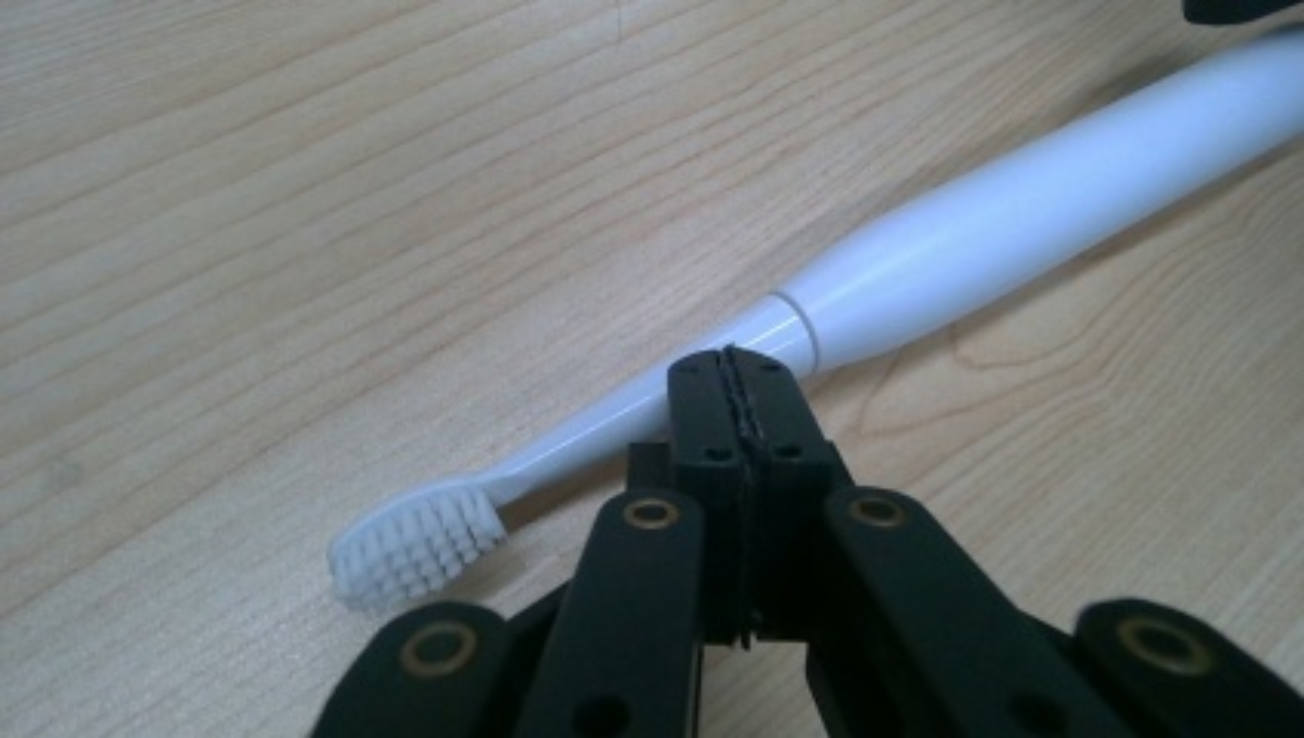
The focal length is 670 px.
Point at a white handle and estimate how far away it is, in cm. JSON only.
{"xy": [1007, 222], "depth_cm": 12.5}
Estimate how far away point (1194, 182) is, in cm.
14.1
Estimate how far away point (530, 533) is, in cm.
11.2
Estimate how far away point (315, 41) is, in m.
0.142
